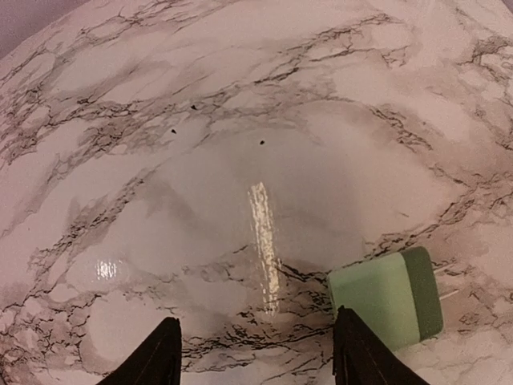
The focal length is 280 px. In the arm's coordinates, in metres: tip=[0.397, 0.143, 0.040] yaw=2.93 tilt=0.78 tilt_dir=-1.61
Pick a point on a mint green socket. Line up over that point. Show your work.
Mint green socket: pixel (390, 290)
Spot straight below the gripper: (263, 318)
Error right in the image ≈ 0.055 m
Error up in the image ≈ 0.012 m
Image right, in the arm's axes = (cos(yaw), sin(yaw)) = (cos(2.93), sin(2.93)) = (-0.978, 0.210)
Image up, in the arm's axes = (-sin(yaw), cos(yaw)) = (-0.210, -0.978)
Move = error right × image right + error up × image up = 0.055 × (-0.978, 0.210) + 0.012 × (-0.210, -0.978) = (-0.056, 0.000) m
New position = tip + move = (0.397, 0.143) + (-0.056, 0.000) = (0.341, 0.143) m
Distance to move = √((-0.056)² + 0.000²) = 0.056 m
Already lined up (within 0.02 m)? 0.056 ≥ 0.02, so no
